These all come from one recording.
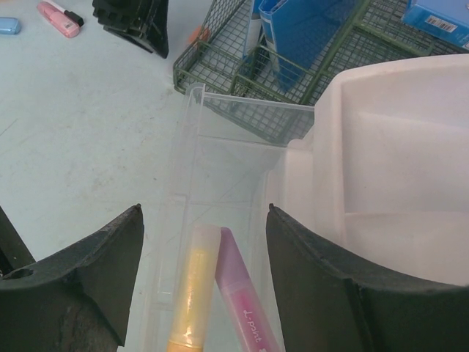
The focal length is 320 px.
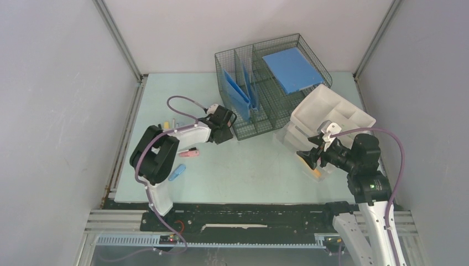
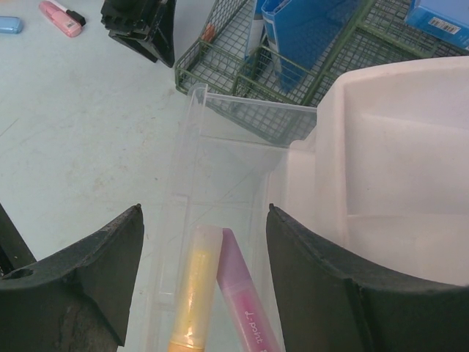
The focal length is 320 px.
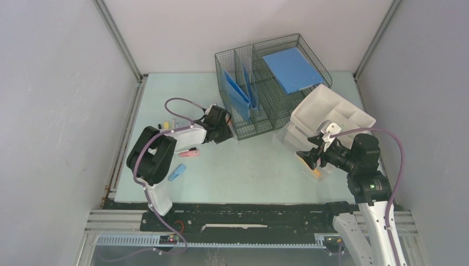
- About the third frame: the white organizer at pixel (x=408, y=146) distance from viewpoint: 9.1 inches
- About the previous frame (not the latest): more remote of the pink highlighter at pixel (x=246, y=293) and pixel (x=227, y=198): pixel (x=227, y=198)
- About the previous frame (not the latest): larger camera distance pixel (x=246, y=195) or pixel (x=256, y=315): pixel (x=246, y=195)
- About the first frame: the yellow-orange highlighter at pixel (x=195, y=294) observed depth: 7.9 inches
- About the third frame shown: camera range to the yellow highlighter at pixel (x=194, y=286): 7.7 inches
